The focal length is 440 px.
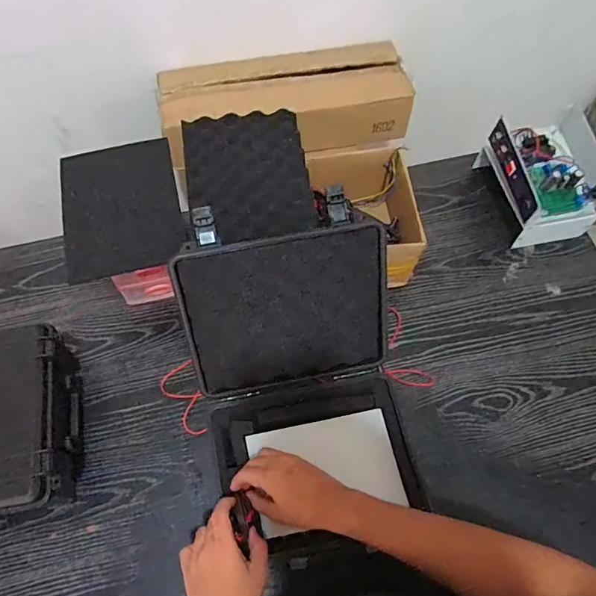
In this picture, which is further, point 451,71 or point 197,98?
point 451,71

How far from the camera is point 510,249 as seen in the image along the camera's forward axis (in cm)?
88.7

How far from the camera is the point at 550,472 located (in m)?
0.678

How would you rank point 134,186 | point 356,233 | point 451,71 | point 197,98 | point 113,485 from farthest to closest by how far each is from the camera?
point 451,71, point 197,98, point 134,186, point 113,485, point 356,233

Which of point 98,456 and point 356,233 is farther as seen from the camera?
point 98,456

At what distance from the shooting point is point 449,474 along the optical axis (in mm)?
670

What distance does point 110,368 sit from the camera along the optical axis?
0.733 meters

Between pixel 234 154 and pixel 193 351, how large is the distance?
0.349 meters

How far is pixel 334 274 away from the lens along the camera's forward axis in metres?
0.586

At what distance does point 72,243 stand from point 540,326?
2.640 ft

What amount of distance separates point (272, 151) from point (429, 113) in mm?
1331

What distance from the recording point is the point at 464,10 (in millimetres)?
1616

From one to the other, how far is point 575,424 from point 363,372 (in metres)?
0.381

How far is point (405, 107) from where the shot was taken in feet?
3.596

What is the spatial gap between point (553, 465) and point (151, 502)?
628 mm

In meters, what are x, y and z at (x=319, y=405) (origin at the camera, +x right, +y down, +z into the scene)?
(0.030, 0.161, 0.638)

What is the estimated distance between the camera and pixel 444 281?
2.810 ft

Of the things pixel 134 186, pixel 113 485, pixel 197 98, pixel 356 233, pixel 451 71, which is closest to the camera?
pixel 356 233

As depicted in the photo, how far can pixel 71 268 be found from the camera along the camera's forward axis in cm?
65.5

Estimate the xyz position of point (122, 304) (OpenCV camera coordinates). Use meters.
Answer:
(-0.331, 0.015, 0.813)

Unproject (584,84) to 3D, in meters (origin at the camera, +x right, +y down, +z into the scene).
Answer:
(0.871, -0.639, 1.493)

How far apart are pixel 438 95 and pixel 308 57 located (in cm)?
86.4

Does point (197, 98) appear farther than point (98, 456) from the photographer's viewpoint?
Yes
